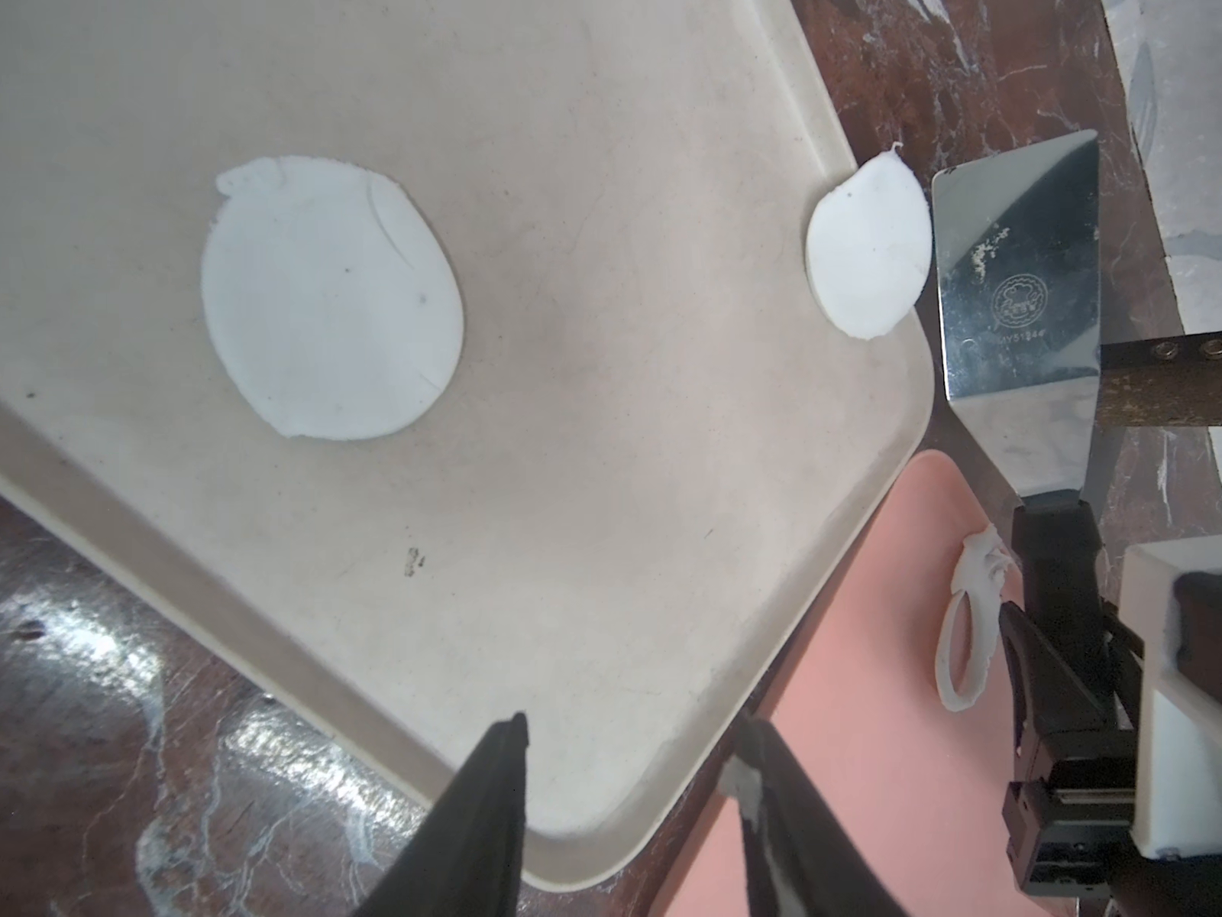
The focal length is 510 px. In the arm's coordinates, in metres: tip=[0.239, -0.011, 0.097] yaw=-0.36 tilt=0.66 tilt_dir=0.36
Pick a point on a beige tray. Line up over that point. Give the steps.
Beige tray: pixel (629, 491)
Spot straight below the gripper: (499, 611)
Error right in the picture ≈ 0.047 m
Error up in the picture ≈ 0.034 m
Picture right, in the arm's axes = (cos(yaw), sin(yaw)) = (cos(-0.36), sin(-0.36)) = (0.936, -0.352)
Picture up, in the arm's axes = (-sin(yaw), cos(yaw)) = (0.352, 0.936)
Move = error right · picture right + error up · picture up = 0.047 · (0.936, -0.352) + 0.034 · (0.352, 0.936) = (0.056, 0.015) m
New position = tip + move = (0.239, -0.011) + (0.056, 0.015) = (0.295, 0.004) m
Distance to move = √(0.056² + 0.015²) = 0.058 m
Lined up before the move (within 0.02 m)? 0.058 ≥ 0.02, so no
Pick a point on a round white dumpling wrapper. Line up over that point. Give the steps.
Round white dumpling wrapper: pixel (329, 291)
Spot straight below the gripper: (499, 611)
Error right in the picture ≈ -0.044 m
Error up in the picture ≈ 0.089 m
Picture right, in the arm's axes = (cos(yaw), sin(yaw)) = (cos(-0.36), sin(-0.36)) = (0.936, -0.352)
Picture up, in the arm's axes = (-sin(yaw), cos(yaw)) = (0.352, 0.936)
Move = error right · picture right + error up · picture up = -0.044 · (0.936, -0.352) + 0.089 · (0.352, 0.936) = (-0.010, 0.099) m
New position = tip + move = (0.239, -0.011) + (-0.010, 0.099) = (0.229, 0.088) m
Distance to move = √((-0.010)² + 0.099²) = 0.100 m
Lined up before the move (within 0.02 m)? 0.100 ≥ 0.02, so no
